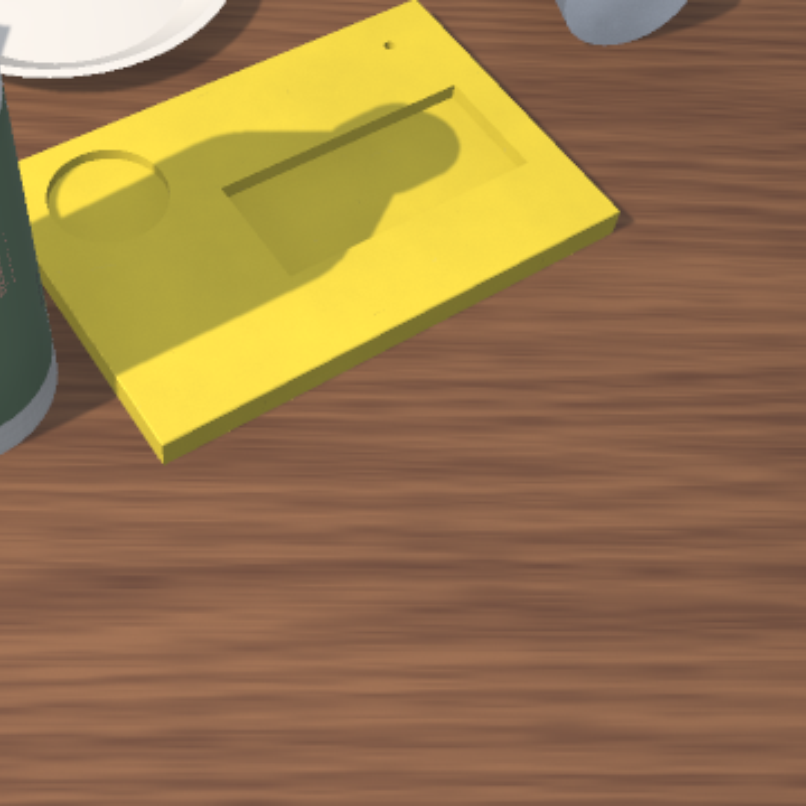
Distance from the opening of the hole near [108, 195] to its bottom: 0.5cm
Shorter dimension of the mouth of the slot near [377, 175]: 4.5cm
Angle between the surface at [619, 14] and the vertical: 0°
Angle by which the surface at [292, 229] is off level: 0°
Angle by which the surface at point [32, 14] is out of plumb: 90°
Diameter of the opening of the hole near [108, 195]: 4.2cm
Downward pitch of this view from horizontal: 57°
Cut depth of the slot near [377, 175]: 0.6cm
